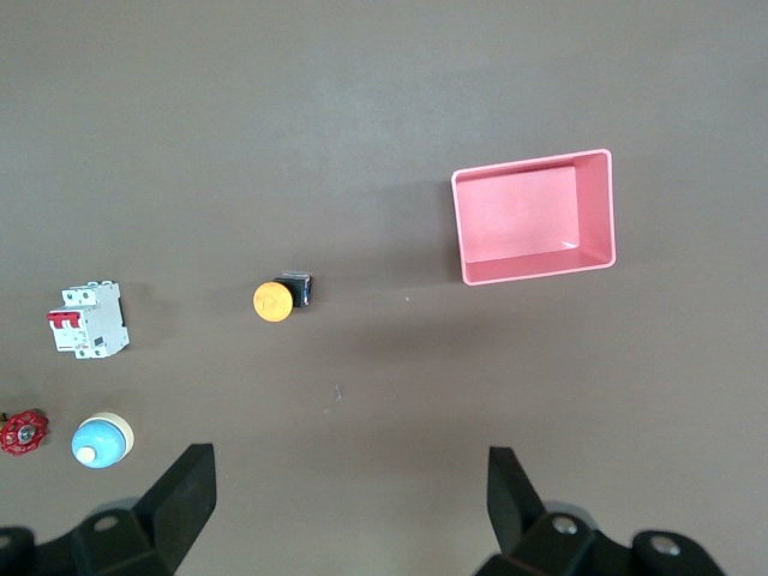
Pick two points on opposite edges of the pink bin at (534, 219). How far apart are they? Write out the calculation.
Physical span ≈ 15.0 cm
Opposite edges: (459, 227), (612, 207)
Span in the image = √((612 - 459)² + (227 - 207)²) = 154 px
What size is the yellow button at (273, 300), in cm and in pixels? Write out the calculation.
Physical span ≈ 3.5 cm
Opposite edges: (273, 282), (273, 321)
Span in the image = 321 - 282 = 39 px
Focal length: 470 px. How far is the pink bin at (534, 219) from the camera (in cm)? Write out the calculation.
Depth = focal length · physical span / span in the image = 470 · 15.0 / 154 = 45.8 cm
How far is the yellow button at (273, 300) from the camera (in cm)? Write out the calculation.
Depth = focal length · physical span / span in the image = 470 · 3.5 / 39 = 42.2 cm
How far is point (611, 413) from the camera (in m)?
0.540
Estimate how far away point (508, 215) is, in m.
0.496
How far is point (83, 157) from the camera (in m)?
0.499
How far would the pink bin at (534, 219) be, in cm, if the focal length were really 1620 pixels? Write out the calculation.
Depth = focal length · physical span / span in the image = 1620 · 15.0 / 154 = 157.8 cm
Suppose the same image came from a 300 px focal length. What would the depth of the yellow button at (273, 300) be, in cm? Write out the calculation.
Depth = focal length · physical span / span in the image = 300 · 3.5 / 39 = 26.9 cm
